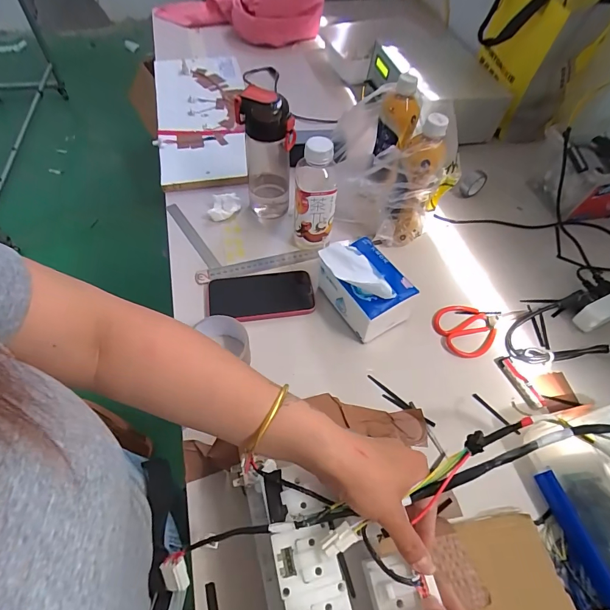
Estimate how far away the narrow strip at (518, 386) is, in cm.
53.0
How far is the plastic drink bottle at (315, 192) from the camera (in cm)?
59.5
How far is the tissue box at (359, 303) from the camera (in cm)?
55.6
